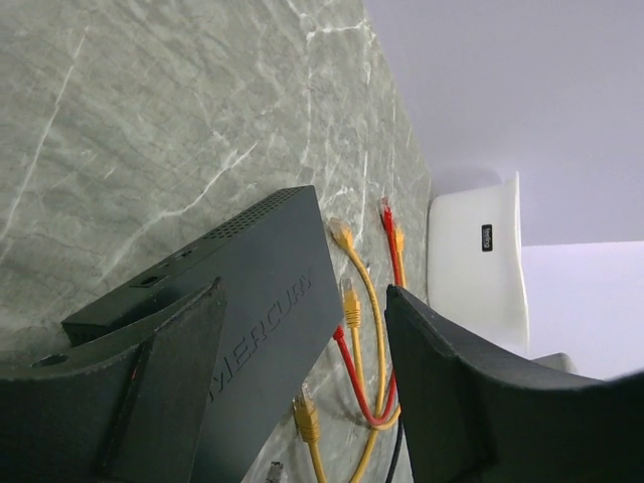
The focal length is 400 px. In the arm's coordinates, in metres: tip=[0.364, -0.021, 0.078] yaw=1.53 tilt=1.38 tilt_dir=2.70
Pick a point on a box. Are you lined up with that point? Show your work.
Box: at (252, 263)
Going straight down, the gripper lands at: (174, 297)
Offset right in the picture ≈ 0.022 m
Offset up in the picture ≈ 0.018 m
Picture right, in the arm's axes = (cos(yaw), sin(yaw)) = (cos(1.53), sin(1.53)) = (0.041, 0.999)
Picture up, in the arm's axes = (-sin(yaw), cos(yaw)) = (-0.999, 0.041)
Move = offset right × picture right + offset up × picture up = 0.022 × (0.041, 0.999) + 0.018 × (-0.999, 0.041) = (-0.017, 0.023) m
Goal = tip + move = (0.364, -0.021) + (-0.017, 0.023) = (0.347, 0.002) m
Distance to move = √((-0.017)² + 0.023²) = 0.029 m
Lined up (within 0.02 m)? 0.029 ≥ 0.02, so no
